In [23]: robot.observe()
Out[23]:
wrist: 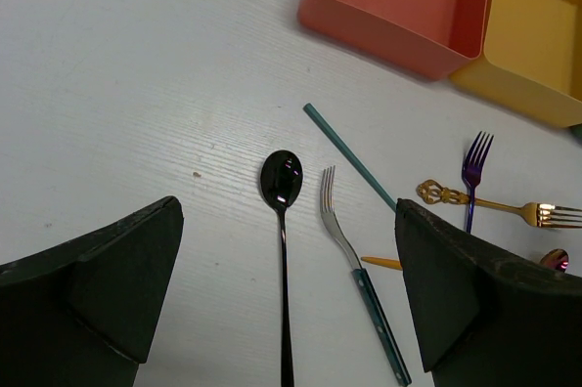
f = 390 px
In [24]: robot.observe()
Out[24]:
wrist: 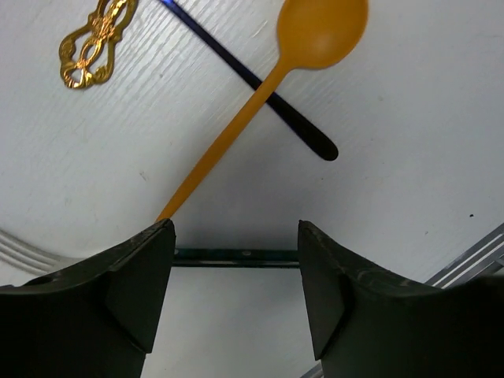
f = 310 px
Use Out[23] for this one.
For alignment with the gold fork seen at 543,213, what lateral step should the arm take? Right 281 mm.
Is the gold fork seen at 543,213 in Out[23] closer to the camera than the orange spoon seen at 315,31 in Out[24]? Nope.
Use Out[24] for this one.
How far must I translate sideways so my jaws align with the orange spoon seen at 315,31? Right 39 mm.
